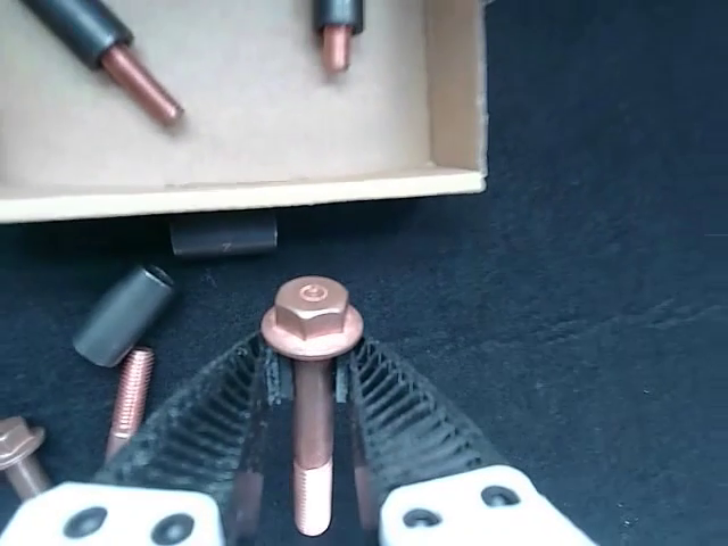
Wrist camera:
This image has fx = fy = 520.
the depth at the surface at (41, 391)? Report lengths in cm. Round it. Somewhere near 17 centimeters.
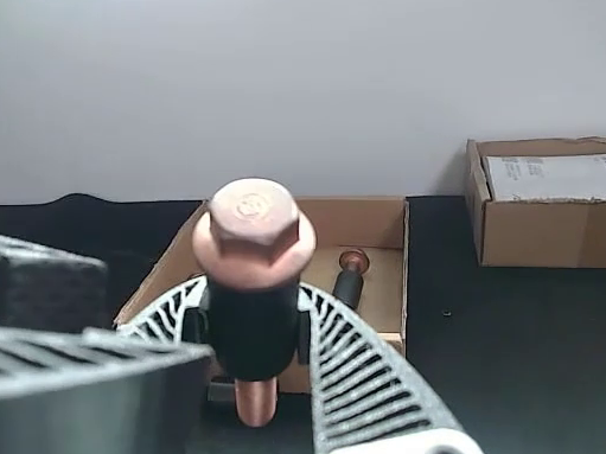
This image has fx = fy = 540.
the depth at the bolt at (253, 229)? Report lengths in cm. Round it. Somewhere near 10 centimeters.
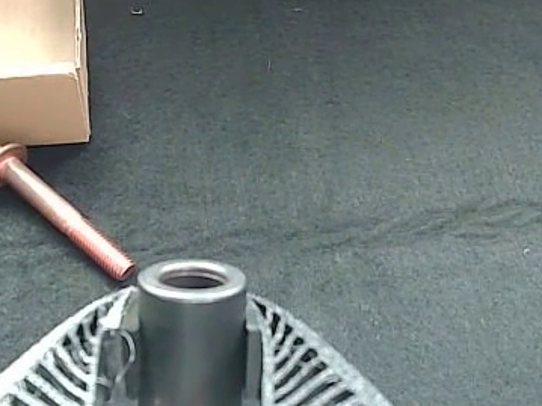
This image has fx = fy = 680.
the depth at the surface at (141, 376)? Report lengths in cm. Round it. Somewhere near 12 centimeters.
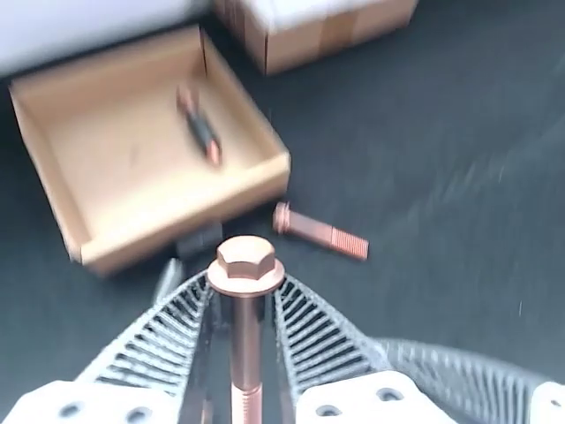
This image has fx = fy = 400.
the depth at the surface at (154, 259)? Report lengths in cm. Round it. Somewhere near 29 centimeters.
